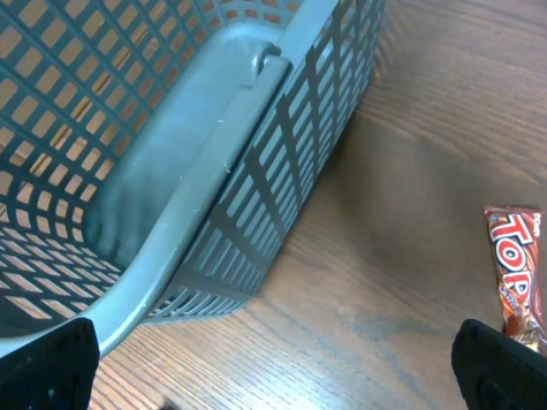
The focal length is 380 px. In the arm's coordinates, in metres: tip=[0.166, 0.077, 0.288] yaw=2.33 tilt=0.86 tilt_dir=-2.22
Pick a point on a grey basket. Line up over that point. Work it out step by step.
Grey basket: pixel (122, 124)
Where the gripper would land: (325, 357)
Error right in the picture ≈ -0.225 m
Error up in the picture ≈ 0.254 m
Picture right, in the arm's axes = (cos(yaw), sin(yaw)) = (cos(2.33), sin(2.33)) = (-0.688, 0.725)
Picture up, in the arm's axes = (-sin(yaw), cos(yaw)) = (-0.725, -0.688)
Move = error right · picture right + error up · picture up = -0.225 · (-0.688, 0.725) + 0.254 · (-0.725, -0.688) = (-0.029, -0.338) m
Target = tip + move = (0.166, 0.077) + (-0.029, -0.338) = (0.137, -0.261) m
Distance to move = √((-0.029)² + (-0.338)²) = 0.339 m
Lined up already (within 0.02 m)? 0.339 ≥ 0.02, so no
